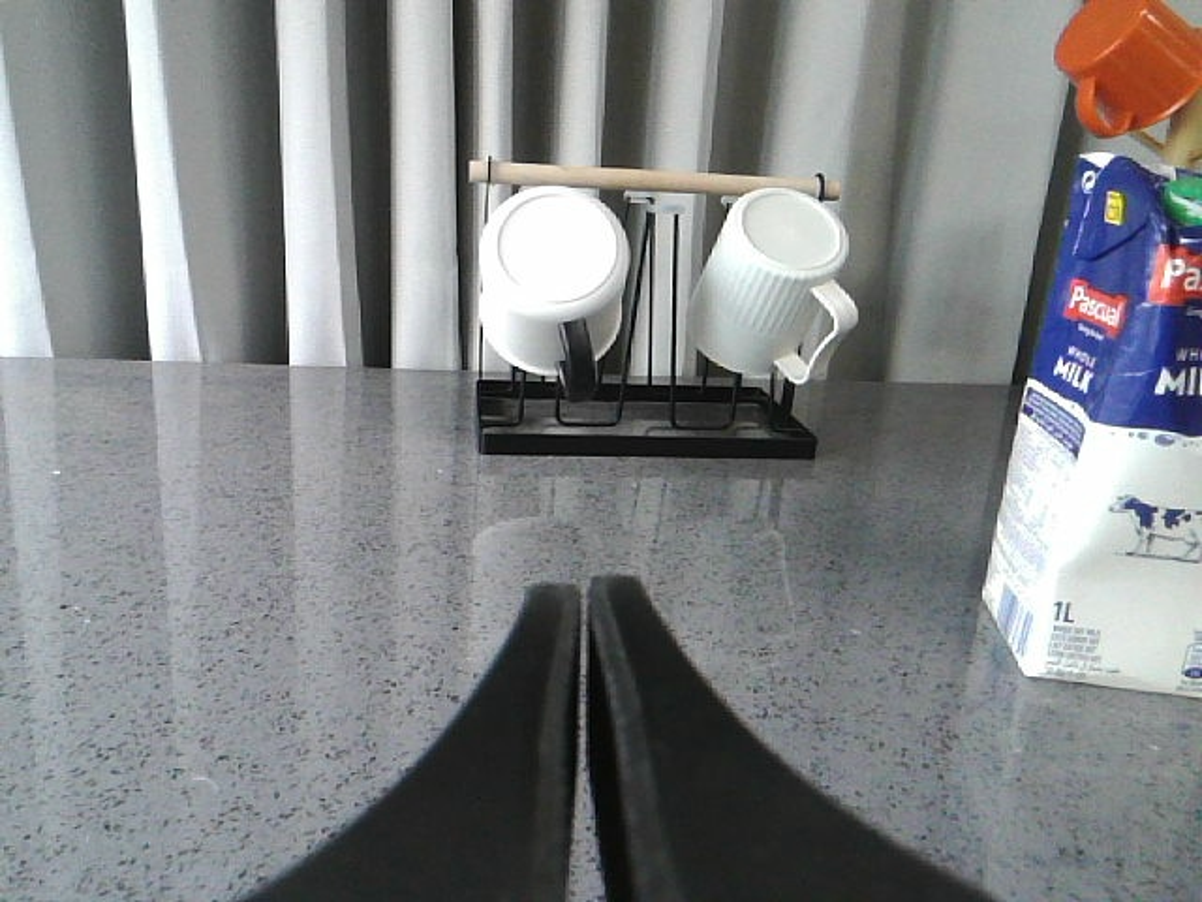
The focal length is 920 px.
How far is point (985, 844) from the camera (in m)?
0.28
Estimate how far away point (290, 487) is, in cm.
51.3
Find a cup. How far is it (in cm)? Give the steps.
Pixel: (765, 286)
Edge pixels: (744, 374), (821, 203)
Size in the image = sqrt((821 - 744)^2 + (374 - 203)^2) = 188 px
True size: about 11.9 cm
Depth = focal length * true size / size in the image = 920 * 11.9 / 188 = 58.2 cm
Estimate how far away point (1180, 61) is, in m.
0.60
